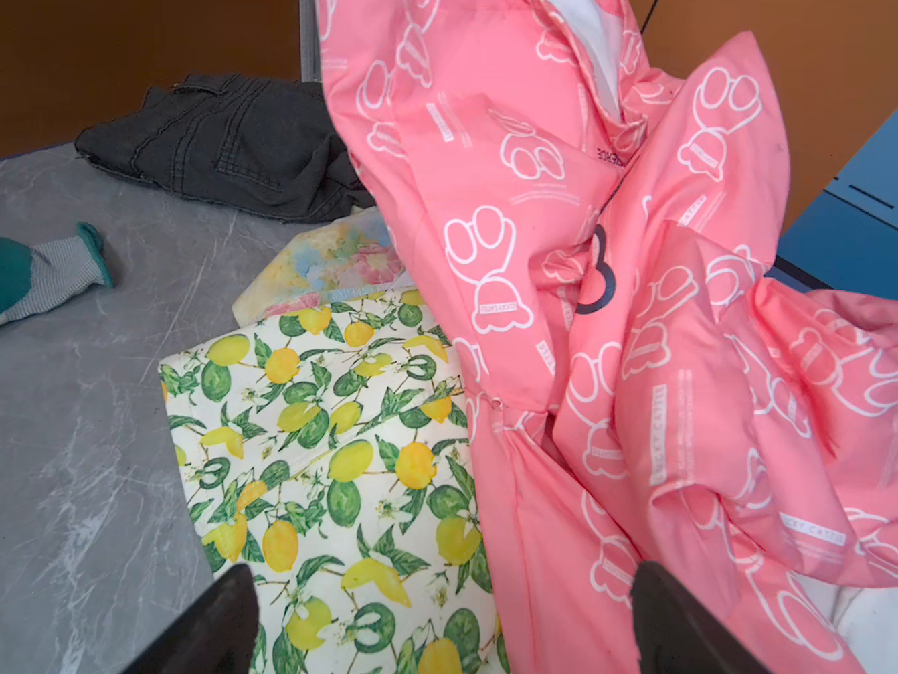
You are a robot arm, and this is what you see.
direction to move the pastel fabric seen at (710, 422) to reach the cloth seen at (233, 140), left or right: left
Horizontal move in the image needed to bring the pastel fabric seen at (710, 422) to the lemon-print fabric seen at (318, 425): left.
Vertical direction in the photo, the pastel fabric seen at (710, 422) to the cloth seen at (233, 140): up.
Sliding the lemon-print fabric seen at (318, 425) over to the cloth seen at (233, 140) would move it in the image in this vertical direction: up.
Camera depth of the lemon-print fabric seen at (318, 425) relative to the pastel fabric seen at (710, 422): farther.
